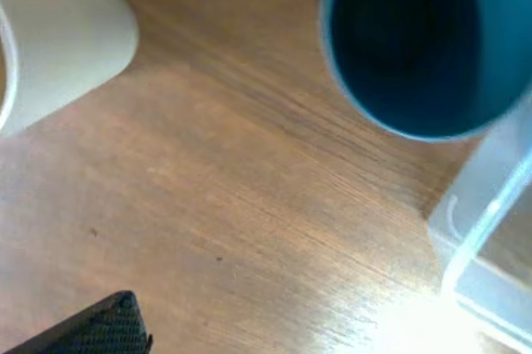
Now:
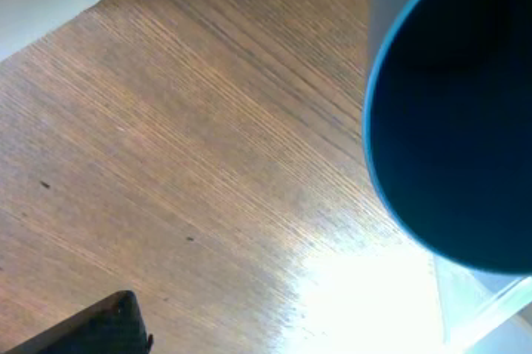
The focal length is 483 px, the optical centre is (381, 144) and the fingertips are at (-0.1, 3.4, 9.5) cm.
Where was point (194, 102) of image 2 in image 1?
[207, 135]
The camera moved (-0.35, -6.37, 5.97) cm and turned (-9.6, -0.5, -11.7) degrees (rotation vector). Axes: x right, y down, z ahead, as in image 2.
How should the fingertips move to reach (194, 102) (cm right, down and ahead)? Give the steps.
In image 1: (207, 135)
Lens distortion: small
Without the rotation = (207, 135) rotated by (9.6, 0.5, 11.7) degrees = (222, 18)
Shift in y = 18 - 102 = -84 px
Pixels from centre = 18 - 144 = -126 px
Depth = (focal length × move down - pixels from centre × move ahead) / shift = (483 × (-6.37) - (-126) × 5.97) / (-84) = (-3076.71 - (-752.22)) / (-84) = -2324.49 / (-84) = 27.7 cm
Right of the camera = (x - centre x) × depth / focal length = (194 - 381) × 27.7 / 483 = -10.7 cm
Down from the camera = (y - centre y) × depth / focal length = (102 - 144) × 27.7 / 483 = -2.4 cm
Offset = (right, down, depth) - fingertips = (-10.7, -2.4, 27.7) - (-0.1, 3.4, 9.5) = (-10.6, -5.8, 18.2) cm
Would the fingertips close on that exact spot? no
